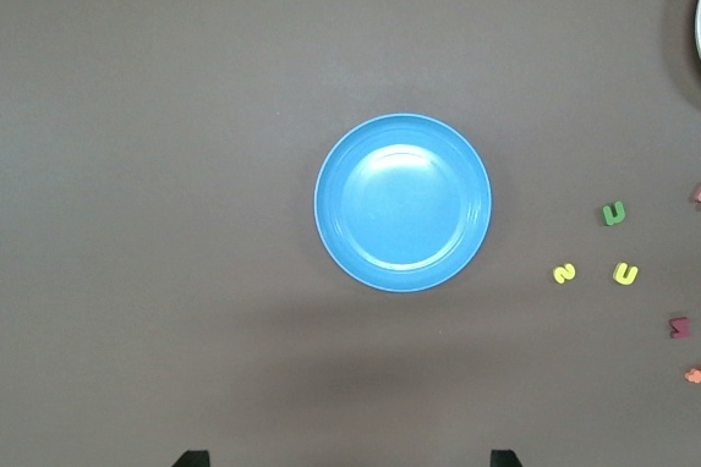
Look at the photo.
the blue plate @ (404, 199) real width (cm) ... 19.6
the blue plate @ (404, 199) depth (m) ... 0.545
